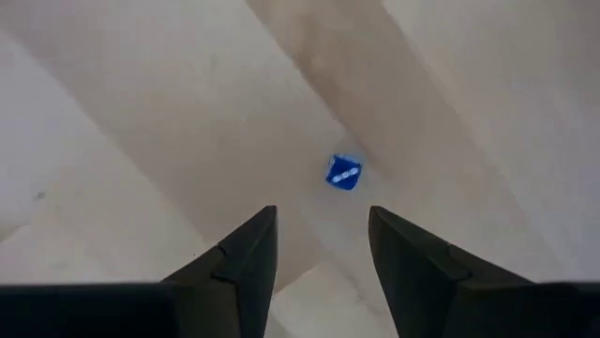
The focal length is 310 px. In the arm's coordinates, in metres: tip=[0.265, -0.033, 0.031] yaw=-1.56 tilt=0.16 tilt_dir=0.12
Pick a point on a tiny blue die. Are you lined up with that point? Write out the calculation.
Tiny blue die: at (343, 173)
Where the gripper would land: (321, 186)
Error right in the image ≈ 0.010 m
Error up in the image ≈ 0.008 m
Image right, in the arm's axes = (cos(yaw), sin(yaw)) = (cos(-1.56), sin(-1.56)) = (0.011, -1.000)
Image up, in the arm's axes = (-sin(yaw), cos(yaw)) = (1.000, 0.011)
Move = error right × image right + error up × image up = 0.010 × (0.011, -1.000) + 0.008 × (1.000, 0.011) = (0.008, -0.010) m
New position = tip + move = (0.265, -0.033) + (0.008, -0.010) = (0.273, -0.043) m
Length of the move = √(0.008² + (-0.010)²) = 0.013 m
Lined up (within 0.02 m)? 0.013 < 0.02, so yes
